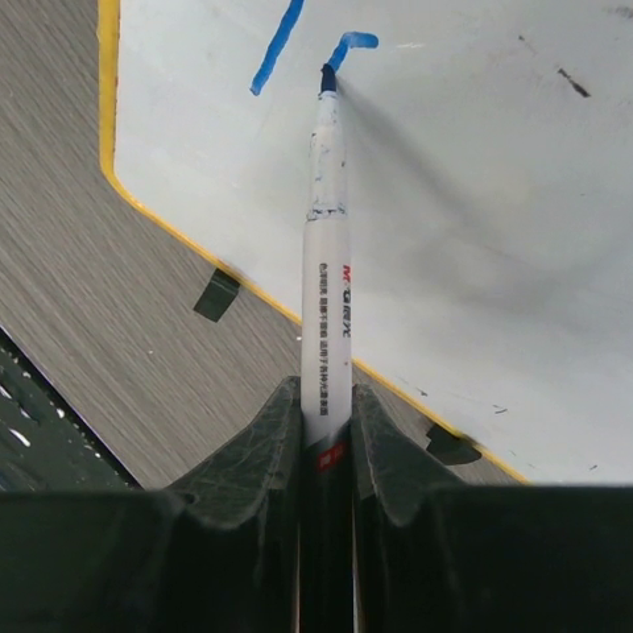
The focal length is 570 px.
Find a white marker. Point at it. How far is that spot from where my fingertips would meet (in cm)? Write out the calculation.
Where the fingertips would meet: pixel (326, 393), depth ≈ 14.9 cm
White marker: pixel (327, 363), depth ≈ 11.5 cm
Forward = object depth - fingertip depth = 11.5 - 14.9 = -3.4 cm
Right of the fingertips ≈ 0.1 cm
Down from the fingertips ≈ -1.0 cm
Straight-line distance = √(forward² + right² + down²) = √((-3.4)² + 0.1² + (-1.0)²) = 3.5 cm
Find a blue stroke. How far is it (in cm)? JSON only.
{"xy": [257, 86], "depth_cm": 14.2}
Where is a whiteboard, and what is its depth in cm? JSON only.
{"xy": [627, 230], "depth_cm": 11.9}
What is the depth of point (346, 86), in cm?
12.7
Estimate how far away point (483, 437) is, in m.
0.270
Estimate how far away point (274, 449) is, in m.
0.097
